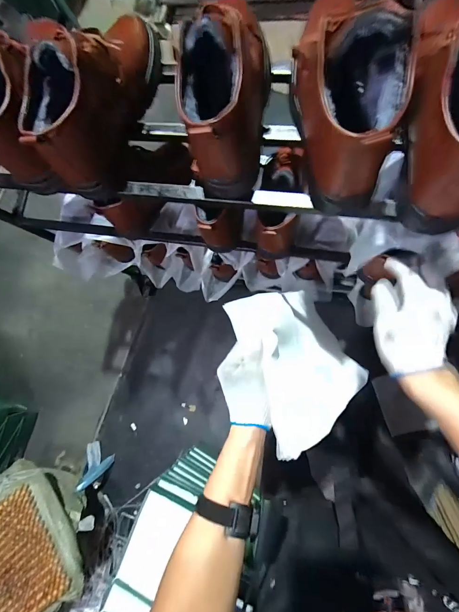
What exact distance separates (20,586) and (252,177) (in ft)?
5.35

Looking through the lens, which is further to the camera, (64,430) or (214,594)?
(64,430)

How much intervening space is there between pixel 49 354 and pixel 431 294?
1814 mm

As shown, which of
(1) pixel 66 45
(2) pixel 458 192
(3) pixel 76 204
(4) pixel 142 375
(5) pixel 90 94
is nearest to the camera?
(2) pixel 458 192

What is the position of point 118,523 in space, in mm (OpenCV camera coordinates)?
(-558, 1086, 1446)

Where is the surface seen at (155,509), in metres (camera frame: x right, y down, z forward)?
(-0.273, 0.743, 1.057)

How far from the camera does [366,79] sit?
1.138ft

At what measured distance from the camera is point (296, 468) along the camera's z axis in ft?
3.38

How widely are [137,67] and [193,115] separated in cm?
18.2

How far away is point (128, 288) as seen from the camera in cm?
152.4

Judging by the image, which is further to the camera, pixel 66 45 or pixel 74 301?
pixel 74 301

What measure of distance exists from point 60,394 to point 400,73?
1.90m

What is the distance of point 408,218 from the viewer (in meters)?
0.37

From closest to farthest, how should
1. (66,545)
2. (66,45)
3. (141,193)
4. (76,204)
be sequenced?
(66,45)
(141,193)
(76,204)
(66,545)

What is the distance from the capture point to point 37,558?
1089 mm

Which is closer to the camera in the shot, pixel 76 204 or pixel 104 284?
pixel 76 204

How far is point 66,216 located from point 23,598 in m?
1.39

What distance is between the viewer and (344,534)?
47.6cm

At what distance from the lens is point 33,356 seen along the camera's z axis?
5.368 ft

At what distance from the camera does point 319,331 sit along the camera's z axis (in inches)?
27.82

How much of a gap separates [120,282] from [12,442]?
97.6 cm

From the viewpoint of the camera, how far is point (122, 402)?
1.54 m

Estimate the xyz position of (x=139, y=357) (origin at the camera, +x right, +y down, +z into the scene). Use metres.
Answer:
(-0.487, 0.277, 1.564)
